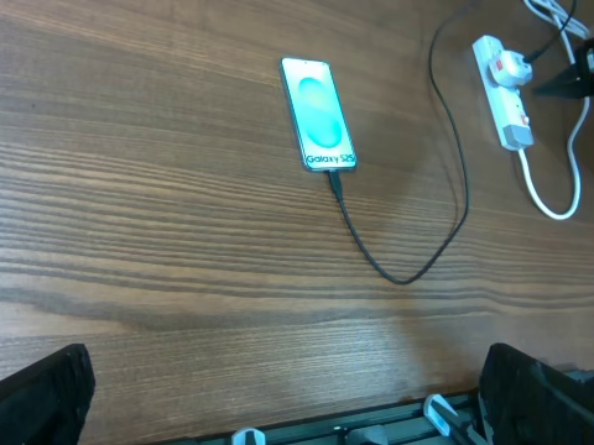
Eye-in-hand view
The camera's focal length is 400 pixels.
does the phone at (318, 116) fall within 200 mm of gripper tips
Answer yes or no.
no
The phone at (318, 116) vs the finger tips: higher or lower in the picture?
higher
